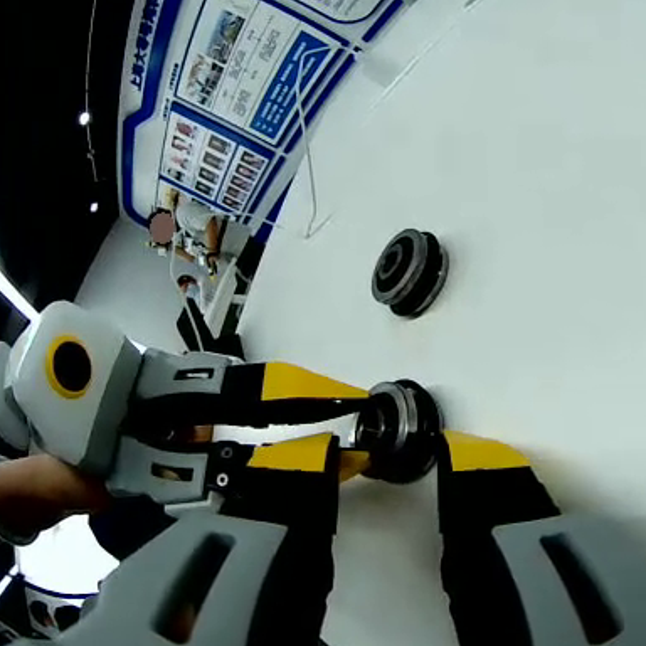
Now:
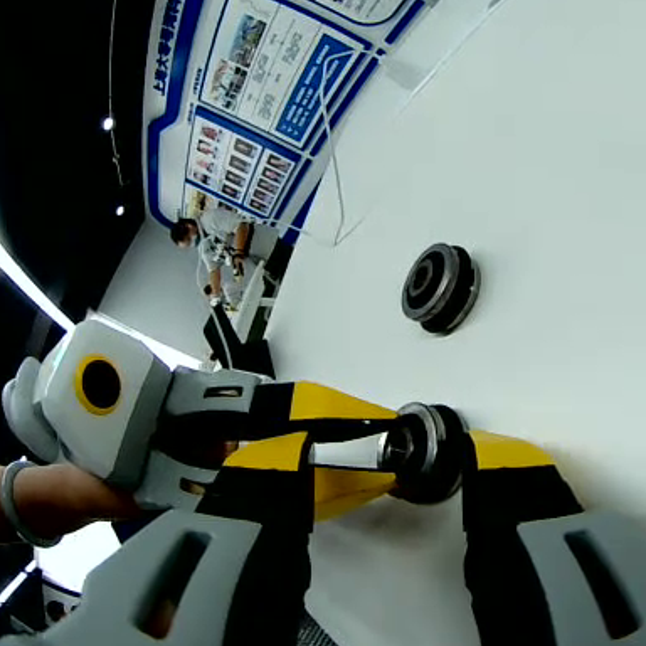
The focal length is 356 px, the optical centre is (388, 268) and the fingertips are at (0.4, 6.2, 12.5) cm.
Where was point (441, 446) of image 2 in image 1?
[412, 424]
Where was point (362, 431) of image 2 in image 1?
[334, 411]
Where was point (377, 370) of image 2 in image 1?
[347, 352]
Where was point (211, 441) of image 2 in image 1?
[181, 425]
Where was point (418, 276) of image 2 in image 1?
[387, 260]
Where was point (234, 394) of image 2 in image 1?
[205, 376]
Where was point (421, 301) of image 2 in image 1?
[390, 285]
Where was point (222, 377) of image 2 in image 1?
[193, 359]
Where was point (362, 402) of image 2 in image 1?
[333, 382]
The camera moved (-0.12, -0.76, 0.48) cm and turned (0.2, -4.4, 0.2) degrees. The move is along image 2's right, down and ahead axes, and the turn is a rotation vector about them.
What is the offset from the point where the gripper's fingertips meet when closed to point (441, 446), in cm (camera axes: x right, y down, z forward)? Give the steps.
In image 1: (412, 424)
Lens distortion: too large to triangulate
Depth ≈ 11.5 cm
Right of the camera ≈ 1.9 cm
Down from the camera ≈ 6.4 cm
From the fingertips = (right, down, depth) − fingertips = (1.9, 6.4, 11.5) − (0.4, 6.2, 12.5) = (1.5, 0.2, -1.0) cm
Is that point where the fingertips would close? yes
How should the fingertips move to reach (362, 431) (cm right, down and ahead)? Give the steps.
In image 1: (334, 411)
Lens distortion: too large to triangulate
Depth ≈ 13.5 cm
Right of the camera ≈ -1.0 cm
Down from the camera ≈ 6.7 cm
From the fingertips = (right, down, depth) − fingertips = (-1.0, 6.7, 13.5) − (0.4, 6.2, 12.5) = (-1.4, 0.5, 1.0) cm
Is that point where the fingertips would close? maybe
